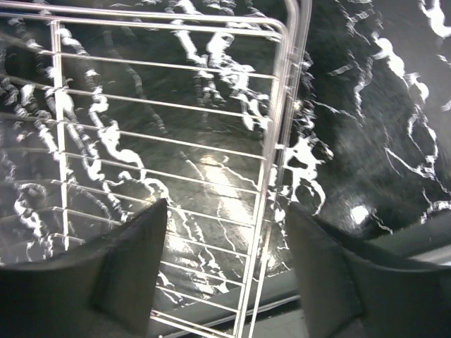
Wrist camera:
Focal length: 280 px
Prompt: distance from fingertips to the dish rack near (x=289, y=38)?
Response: 5.7 inches

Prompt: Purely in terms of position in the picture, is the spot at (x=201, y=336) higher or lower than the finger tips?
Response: lower

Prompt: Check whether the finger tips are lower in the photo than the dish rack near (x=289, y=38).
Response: yes

